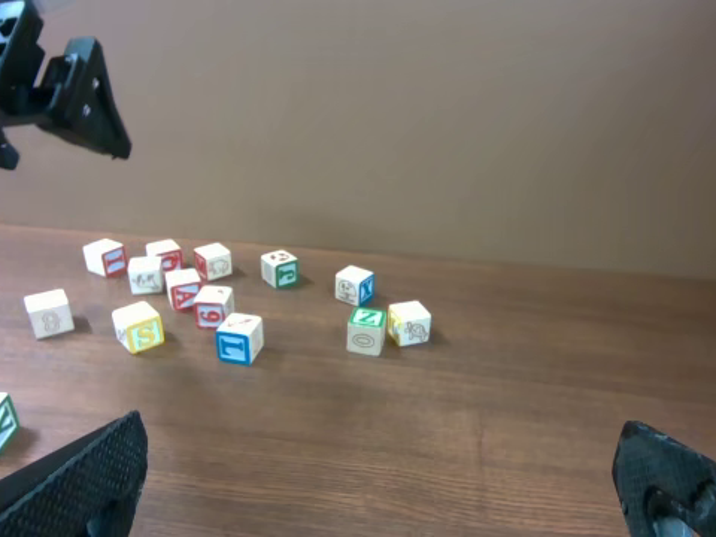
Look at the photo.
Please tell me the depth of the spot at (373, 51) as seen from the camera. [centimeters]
53.9 cm.

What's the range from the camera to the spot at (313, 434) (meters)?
0.348 m.

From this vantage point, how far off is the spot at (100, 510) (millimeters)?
83 mm.

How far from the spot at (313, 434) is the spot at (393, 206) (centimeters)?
34.2 cm.

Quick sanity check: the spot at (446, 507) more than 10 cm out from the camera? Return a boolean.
True

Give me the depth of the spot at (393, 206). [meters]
0.616 m.

